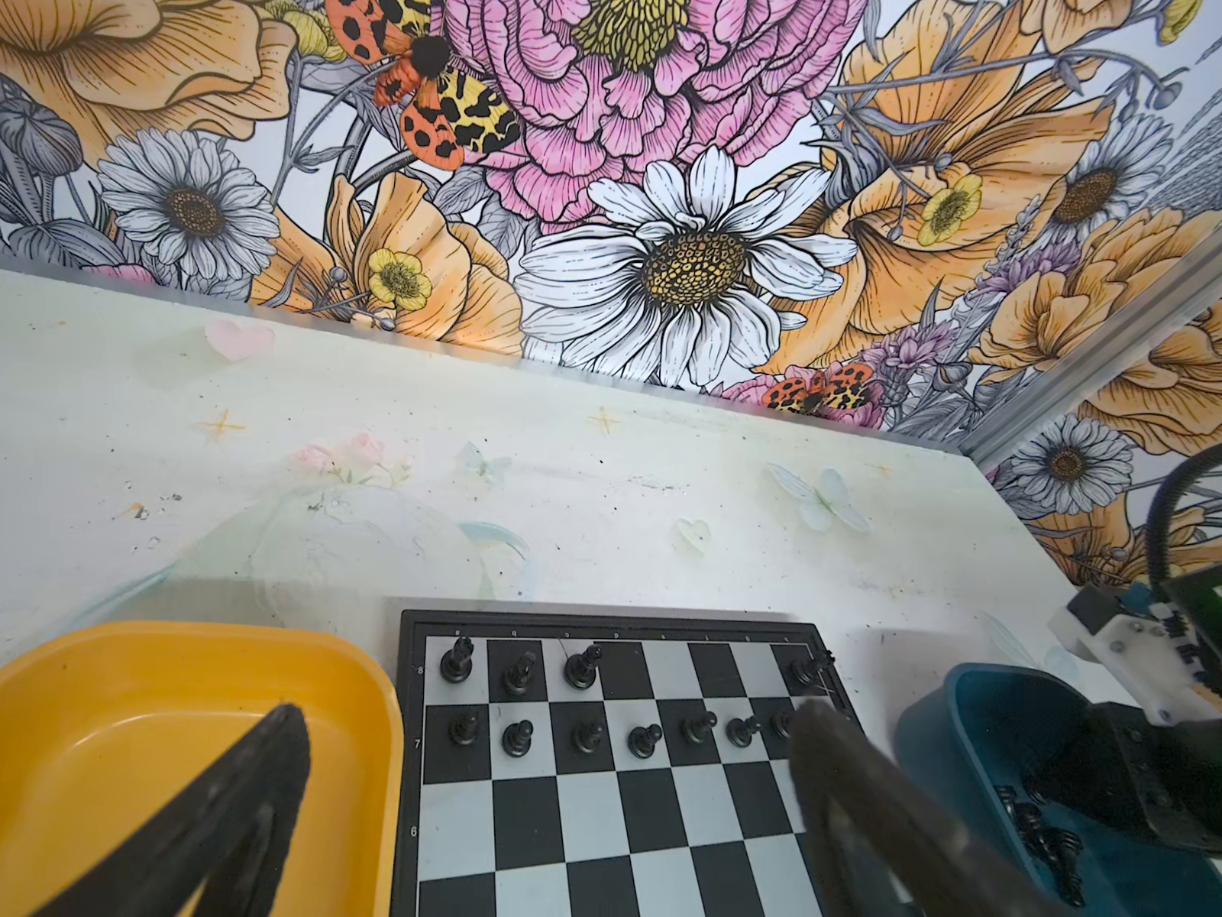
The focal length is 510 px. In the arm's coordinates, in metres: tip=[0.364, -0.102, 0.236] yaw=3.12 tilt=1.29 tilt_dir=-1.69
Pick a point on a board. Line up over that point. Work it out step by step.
Board: pixel (558, 832)
Going straight down, the gripper lands at: (398, 915)
Error right in the picture ≈ 0.071 m
Error up in the picture ≈ 0.030 m
Picture right, in the arm's axes = (cos(yaw), sin(yaw)) = (cos(3.12), sin(3.12)) = (-1.000, 0.022)
Picture up, in the arm's axes = (-sin(yaw), cos(yaw)) = (-0.022, -1.000)
Move = error right * picture right + error up * picture up = 0.071 * (-1.000, 0.022) + 0.030 * (-0.022, -1.000) = (-0.072, -0.028) m
New position = tip + move = (0.364, -0.102) + (-0.072, -0.028) = (0.292, -0.130) m
Length of the move = sqrt((-0.072)^2 + (-0.028)^2) = 0.077 m
Lined up already (within 0.02 m)? 0.077 >= 0.02, so no
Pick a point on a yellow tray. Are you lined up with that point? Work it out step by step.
Yellow tray: pixel (85, 733)
Going straight down, the gripper lands at: (398, 915)
Error right in the picture ≈ -0.155 m
Error up in the picture ≈ 0.055 m
Picture right, in the arm's axes = (cos(yaw), sin(yaw)) = (cos(3.12), sin(3.12)) = (-1.000, 0.022)
Picture up, in the arm's axes = (-sin(yaw), cos(yaw)) = (-0.022, -1.000)
Move = error right * picture right + error up * picture up = -0.155 * (-1.000, 0.022) + 0.055 * (-0.022, -1.000) = (0.154, -0.058) m
New position = tip + move = (0.364, -0.102) + (0.154, -0.058) = (0.518, -0.160) m
Length of the move = sqrt(0.154^2 + (-0.058)^2) = 0.165 m
Lined up (within 0.02 m)? 0.165 >= 0.02, so no
